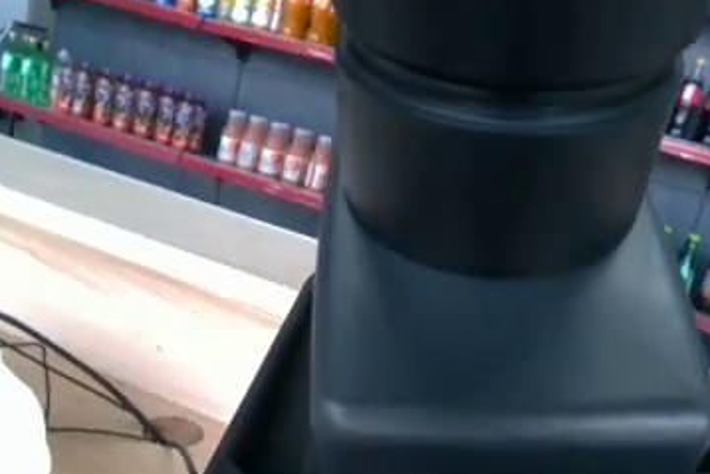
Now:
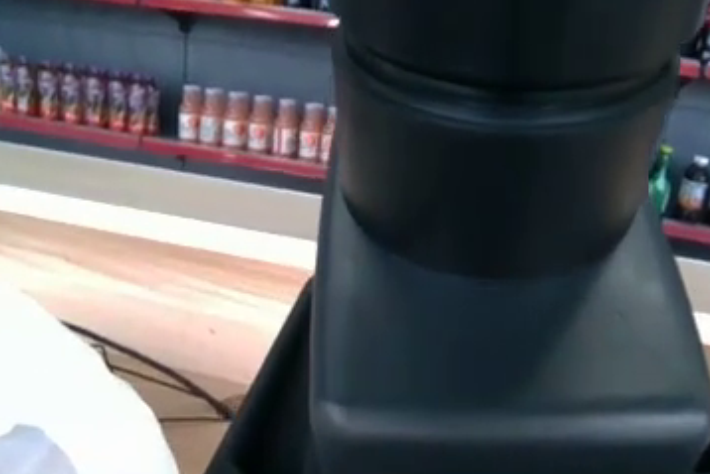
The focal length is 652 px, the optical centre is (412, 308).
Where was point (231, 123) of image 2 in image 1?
[268, 152]
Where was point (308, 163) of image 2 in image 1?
hidden
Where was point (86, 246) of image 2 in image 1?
[54, 247]
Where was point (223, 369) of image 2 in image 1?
[162, 388]
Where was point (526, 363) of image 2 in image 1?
on the gripper
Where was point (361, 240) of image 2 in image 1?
on the gripper
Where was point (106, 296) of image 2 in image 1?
[65, 298]
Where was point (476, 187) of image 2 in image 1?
on the gripper
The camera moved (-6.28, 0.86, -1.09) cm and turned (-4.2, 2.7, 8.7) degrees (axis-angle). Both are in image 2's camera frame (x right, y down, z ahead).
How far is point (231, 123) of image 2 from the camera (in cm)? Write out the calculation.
Same point in image 1: (268, 152)
Lens distortion: small
Without the rotation = (268, 152) rotated by (4.2, -2.7, -8.7) degrees = (206, 125)
Shift in x = 206 − 231 = -25 px
Pixels from centre = 206 − 412 = -206 px
Depth = (focal length × move right − pixels from centre × move ahead) ÷ shift = (652 × (-6.28) − (-206) × (-1.09)) ÷ (-25) = (-4094.56 − 224.54) ÷ (-25) = -4319.1 ÷ (-25) = 172.8 cm
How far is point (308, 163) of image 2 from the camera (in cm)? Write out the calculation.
Same point in image 1: hidden, so can't triangulate
Estimated depth ≈ 177.8 cm
